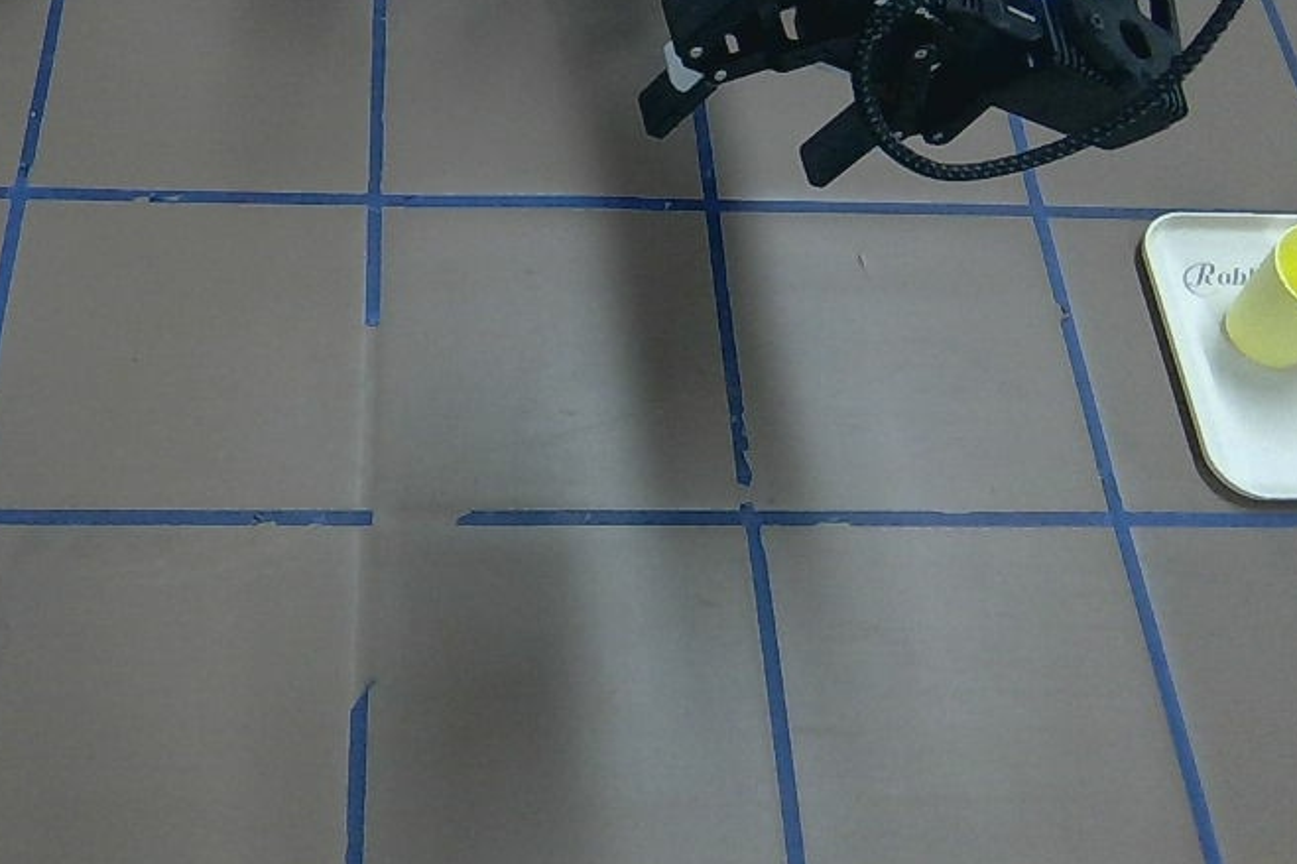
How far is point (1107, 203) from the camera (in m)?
0.99
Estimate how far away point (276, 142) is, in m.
0.99
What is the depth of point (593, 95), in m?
1.03
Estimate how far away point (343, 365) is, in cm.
90.2
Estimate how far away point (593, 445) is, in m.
0.88
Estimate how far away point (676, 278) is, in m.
0.95
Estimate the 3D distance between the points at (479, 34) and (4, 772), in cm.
60.9
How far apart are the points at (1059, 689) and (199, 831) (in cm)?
50.8
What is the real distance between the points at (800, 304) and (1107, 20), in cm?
52.5
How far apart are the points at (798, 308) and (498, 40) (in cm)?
30.8
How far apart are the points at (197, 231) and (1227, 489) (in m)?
0.70
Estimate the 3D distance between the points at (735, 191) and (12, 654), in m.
0.57
